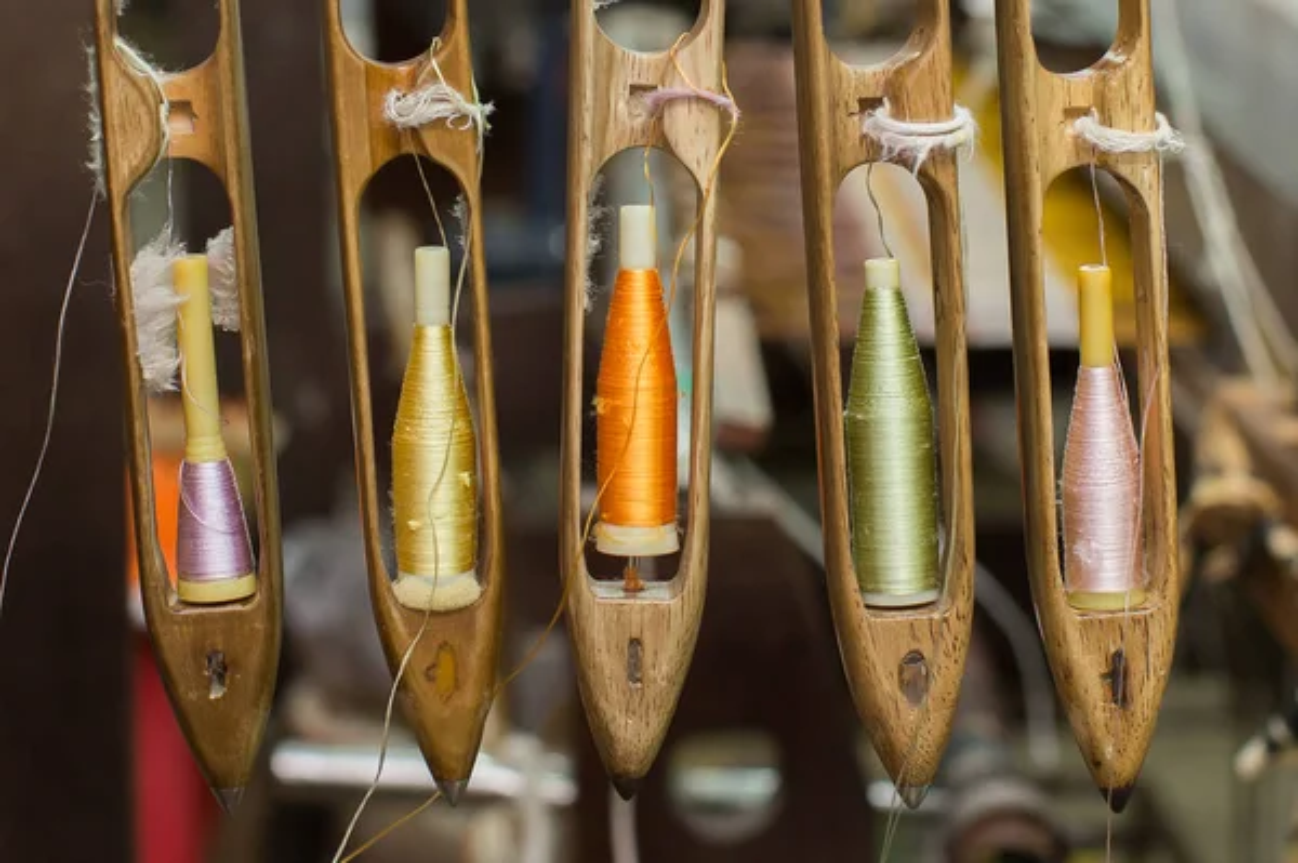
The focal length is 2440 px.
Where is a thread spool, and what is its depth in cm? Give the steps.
Pixel: (435, 455)
Opposite edges: (431, 247), (435, 611)
Size in pixels = √((435 - 431)² + (611 - 247)²) = 364 px
Real size ≈ 9.6 cm
Depth = focal length · real size / size in pixels = 2440 · 9.6 / 364 = 64.4 cm
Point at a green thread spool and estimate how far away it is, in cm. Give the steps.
Pixel: (892, 448)
Opposite edges: (879, 258), (901, 604)
Size in pixels = √((901 - 879)² + (604 - 258)²) = 347 px
Real size ≈ 9.2 cm
Depth = focal length · real size / size in pixels = 2440 · 9.2 / 347 = 64.7 cm
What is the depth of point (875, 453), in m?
0.650
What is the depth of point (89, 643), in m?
0.814
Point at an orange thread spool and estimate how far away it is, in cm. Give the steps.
Pixel: (634, 405)
Opposite edges: (634, 552), (639, 206)
Size in pixels = √((639 - 634)² + (552 - 206)²) = 346 px
Real size ≈ 9.2 cm
Depth = focal length · real size / size in pixels = 2440 · 9.2 / 346 = 64.9 cm
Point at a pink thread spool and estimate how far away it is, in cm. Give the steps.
Pixel: (204, 463)
Opposite edges: (187, 256), (217, 602)
Size in pixels = √((217 - 187)² + (602 - 256)²) = 347 px
Real size ≈ 9.1 cm
Depth = focal length · real size / size in pixels = 2440 · 9.1 / 347 = 64.0 cm
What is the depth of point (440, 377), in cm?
64.9
